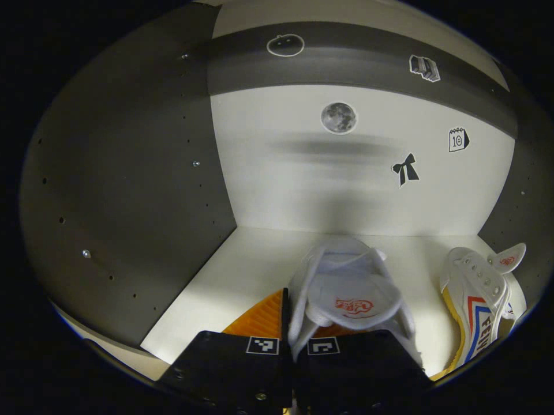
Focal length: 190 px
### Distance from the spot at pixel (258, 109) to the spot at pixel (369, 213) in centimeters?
~22.1 cm

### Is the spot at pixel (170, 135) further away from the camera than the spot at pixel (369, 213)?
no

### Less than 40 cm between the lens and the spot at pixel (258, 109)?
yes

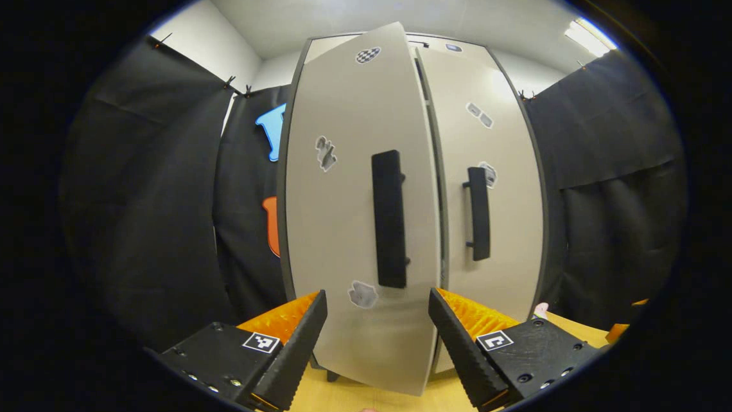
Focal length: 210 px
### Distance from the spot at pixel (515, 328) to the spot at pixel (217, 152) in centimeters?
~102.8 cm

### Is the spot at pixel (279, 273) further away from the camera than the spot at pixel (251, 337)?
yes

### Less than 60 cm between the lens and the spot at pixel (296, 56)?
no

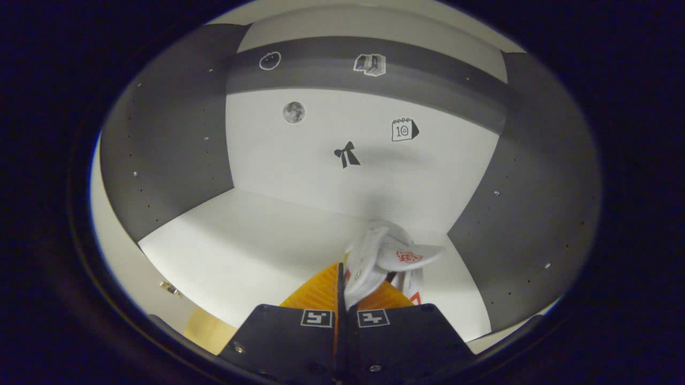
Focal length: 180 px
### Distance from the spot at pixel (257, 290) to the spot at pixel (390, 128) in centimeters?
~28.3 cm

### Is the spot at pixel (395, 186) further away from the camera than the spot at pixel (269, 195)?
no

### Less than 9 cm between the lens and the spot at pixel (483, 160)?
no

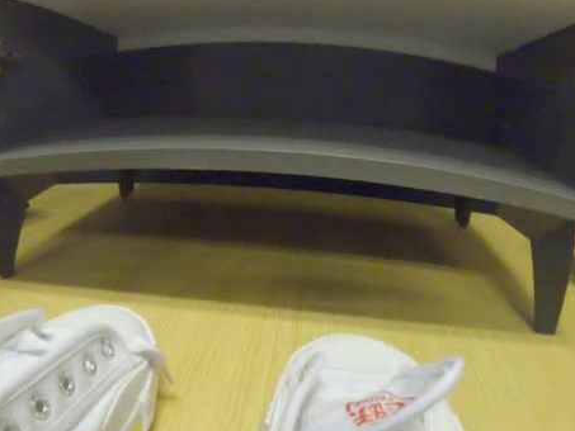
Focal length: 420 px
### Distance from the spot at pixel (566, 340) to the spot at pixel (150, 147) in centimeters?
~33.5 cm

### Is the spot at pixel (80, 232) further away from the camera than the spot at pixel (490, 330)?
yes

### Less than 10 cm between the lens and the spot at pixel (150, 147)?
no

